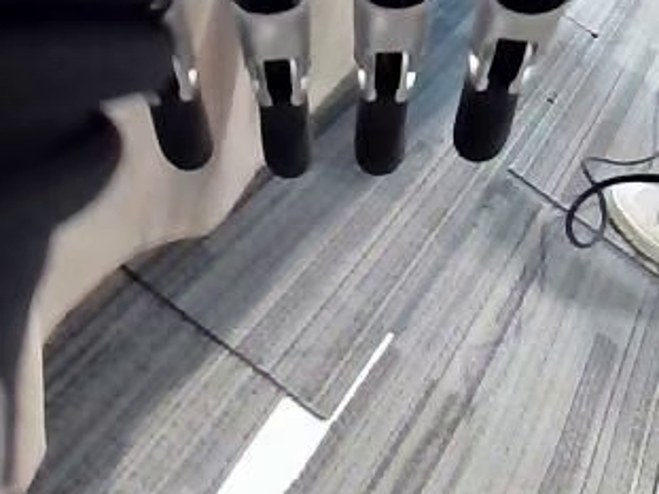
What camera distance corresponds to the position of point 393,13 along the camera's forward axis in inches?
5.69

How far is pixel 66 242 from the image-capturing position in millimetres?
405

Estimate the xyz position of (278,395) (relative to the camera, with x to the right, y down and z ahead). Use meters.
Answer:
(-0.045, 0.134, 0.591)

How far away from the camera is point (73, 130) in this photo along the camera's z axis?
2.63 inches

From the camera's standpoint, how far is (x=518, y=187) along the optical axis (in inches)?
34.12

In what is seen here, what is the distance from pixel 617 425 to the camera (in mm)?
680

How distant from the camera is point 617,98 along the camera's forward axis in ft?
3.54

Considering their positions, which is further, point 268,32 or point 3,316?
point 268,32

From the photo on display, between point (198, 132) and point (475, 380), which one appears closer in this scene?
point (198, 132)

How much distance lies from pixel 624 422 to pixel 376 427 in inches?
11.33

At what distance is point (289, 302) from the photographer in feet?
2.15

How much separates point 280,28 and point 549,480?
57.7 cm

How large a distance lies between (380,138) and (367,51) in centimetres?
2.7

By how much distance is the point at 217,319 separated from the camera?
2.042 ft

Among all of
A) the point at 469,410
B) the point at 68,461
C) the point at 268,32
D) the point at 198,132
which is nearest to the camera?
the point at 268,32

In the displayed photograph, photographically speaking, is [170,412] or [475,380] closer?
[170,412]

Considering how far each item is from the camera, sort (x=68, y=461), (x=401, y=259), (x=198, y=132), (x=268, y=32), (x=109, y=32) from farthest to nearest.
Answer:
1. (x=401, y=259)
2. (x=68, y=461)
3. (x=198, y=132)
4. (x=268, y=32)
5. (x=109, y=32)

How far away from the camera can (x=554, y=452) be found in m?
0.63

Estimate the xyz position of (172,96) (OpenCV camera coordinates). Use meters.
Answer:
(-0.041, -0.039, 0.181)

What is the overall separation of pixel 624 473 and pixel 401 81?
618 millimetres

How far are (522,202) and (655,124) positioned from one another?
14.91 inches

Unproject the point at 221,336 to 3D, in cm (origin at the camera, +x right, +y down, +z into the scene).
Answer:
(-9.8, 8.2, 61.2)

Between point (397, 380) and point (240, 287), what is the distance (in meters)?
0.18
